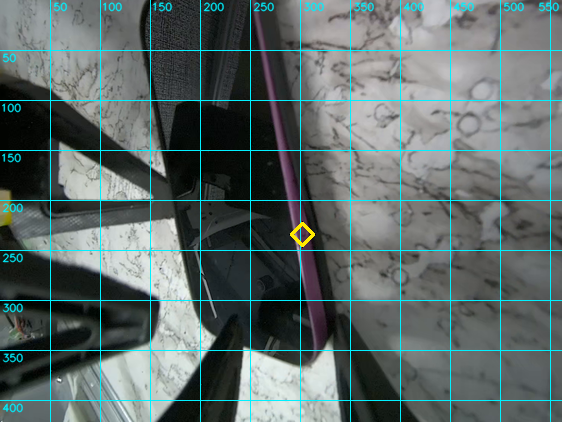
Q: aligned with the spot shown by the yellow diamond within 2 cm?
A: No.
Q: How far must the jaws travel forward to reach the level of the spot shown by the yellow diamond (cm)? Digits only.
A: 1.1
